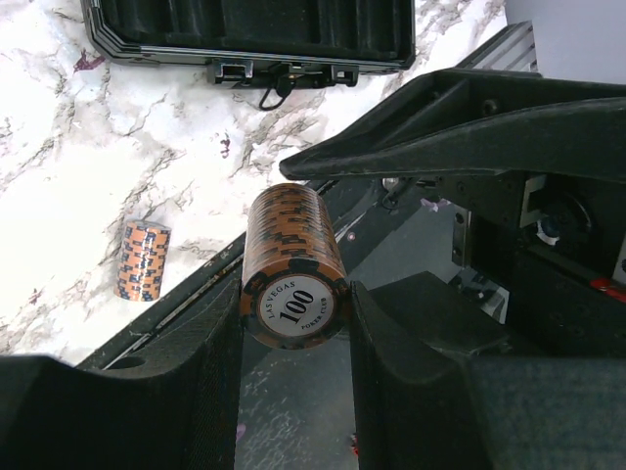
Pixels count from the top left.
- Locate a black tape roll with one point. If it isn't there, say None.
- None
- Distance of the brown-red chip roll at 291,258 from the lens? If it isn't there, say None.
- The brown-red chip roll at 291,258 sits about 12.6 centimetres away.
